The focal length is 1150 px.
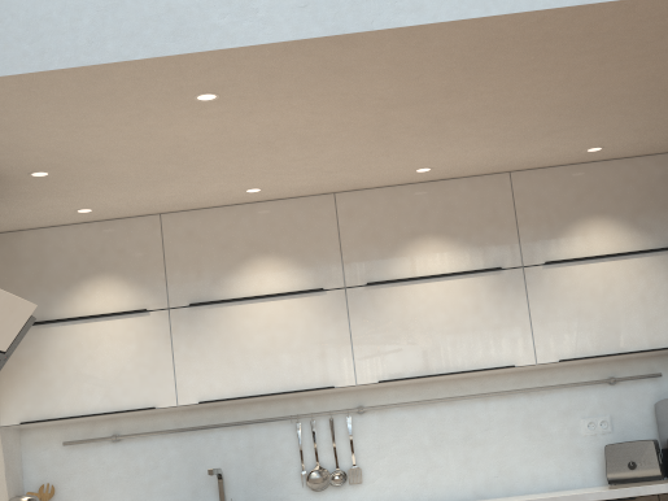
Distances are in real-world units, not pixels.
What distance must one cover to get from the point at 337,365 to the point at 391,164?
39.5 inches

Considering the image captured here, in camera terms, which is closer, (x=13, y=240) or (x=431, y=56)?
(x=431, y=56)

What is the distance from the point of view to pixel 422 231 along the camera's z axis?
5.57 metres

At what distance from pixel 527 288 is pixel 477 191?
530 mm

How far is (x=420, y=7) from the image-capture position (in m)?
3.58

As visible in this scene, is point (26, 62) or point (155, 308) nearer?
point (26, 62)

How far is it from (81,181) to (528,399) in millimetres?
2434

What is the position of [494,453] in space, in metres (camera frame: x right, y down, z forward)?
(0.80, 1.01, 5.68)

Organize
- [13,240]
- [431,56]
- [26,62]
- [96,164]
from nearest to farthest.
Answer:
[26,62]
[431,56]
[96,164]
[13,240]

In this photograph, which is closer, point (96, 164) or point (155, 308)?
point (96, 164)

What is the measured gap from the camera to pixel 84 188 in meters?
5.04

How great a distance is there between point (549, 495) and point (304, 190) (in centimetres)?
182

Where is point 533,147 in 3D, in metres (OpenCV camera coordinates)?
(0.90, -0.46, 5.20)

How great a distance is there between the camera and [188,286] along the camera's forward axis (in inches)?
220

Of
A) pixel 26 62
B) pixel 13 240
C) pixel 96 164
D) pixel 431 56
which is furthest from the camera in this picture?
pixel 13 240

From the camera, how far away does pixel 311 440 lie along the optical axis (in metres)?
5.73

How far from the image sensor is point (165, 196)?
5.33 metres

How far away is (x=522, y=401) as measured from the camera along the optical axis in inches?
225

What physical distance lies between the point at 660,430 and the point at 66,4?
3521mm

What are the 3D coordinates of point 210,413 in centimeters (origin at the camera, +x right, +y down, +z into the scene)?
(-62, 82, 578)

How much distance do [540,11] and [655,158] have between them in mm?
2232

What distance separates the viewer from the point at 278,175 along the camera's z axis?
5.19 meters

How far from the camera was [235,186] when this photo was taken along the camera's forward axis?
17.4 feet
